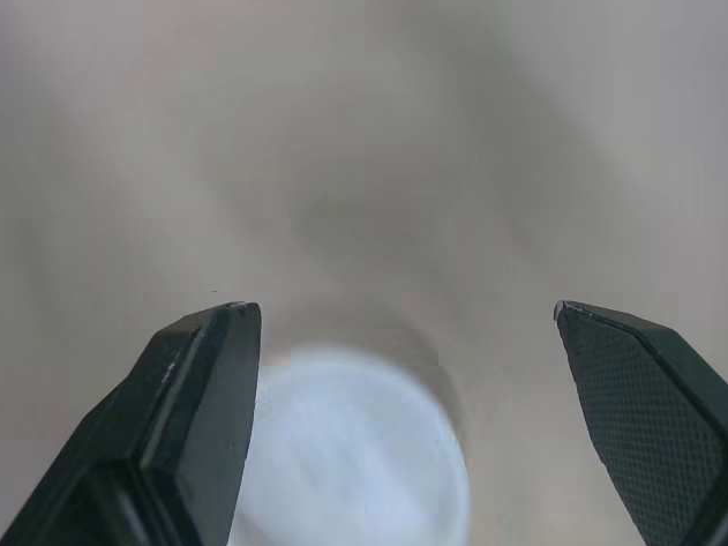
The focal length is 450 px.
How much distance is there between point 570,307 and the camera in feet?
0.313

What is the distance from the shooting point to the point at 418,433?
0.438 ft

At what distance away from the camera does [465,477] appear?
13.0 centimetres

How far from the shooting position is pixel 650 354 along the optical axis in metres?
0.069

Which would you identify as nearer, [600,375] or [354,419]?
[600,375]

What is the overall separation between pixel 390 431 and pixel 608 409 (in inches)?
2.72

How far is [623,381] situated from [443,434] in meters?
0.068

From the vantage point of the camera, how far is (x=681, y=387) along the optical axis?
0.064 meters

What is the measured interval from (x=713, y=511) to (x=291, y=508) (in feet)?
0.350

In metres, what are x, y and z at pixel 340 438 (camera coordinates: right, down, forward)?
(-0.007, 0.049, 0.135)

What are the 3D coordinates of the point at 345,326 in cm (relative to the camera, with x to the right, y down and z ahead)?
(-0.6, 1.6, 14.0)

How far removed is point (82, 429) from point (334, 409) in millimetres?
85

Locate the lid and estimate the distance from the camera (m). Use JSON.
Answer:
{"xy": [352, 458], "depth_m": 0.133}

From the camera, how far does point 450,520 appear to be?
0.129 metres

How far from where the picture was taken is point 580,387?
91mm

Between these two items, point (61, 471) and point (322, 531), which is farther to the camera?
point (322, 531)

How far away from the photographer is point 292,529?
132mm

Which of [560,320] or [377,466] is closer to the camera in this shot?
[560,320]
